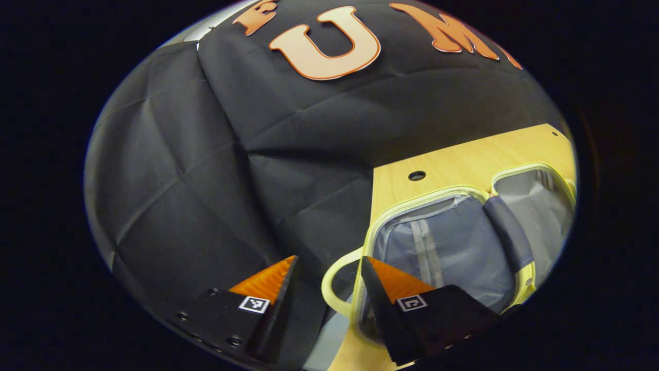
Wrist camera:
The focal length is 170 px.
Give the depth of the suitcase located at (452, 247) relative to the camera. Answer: 179 millimeters, roughly.
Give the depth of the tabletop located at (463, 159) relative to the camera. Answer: 402 millimeters, roughly.
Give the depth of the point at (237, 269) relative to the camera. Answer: 381 millimeters, roughly.
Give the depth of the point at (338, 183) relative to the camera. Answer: 651 millimeters, roughly.
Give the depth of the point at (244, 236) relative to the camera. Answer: 445 millimeters, roughly.
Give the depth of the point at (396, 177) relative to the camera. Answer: 510 millimeters, roughly.
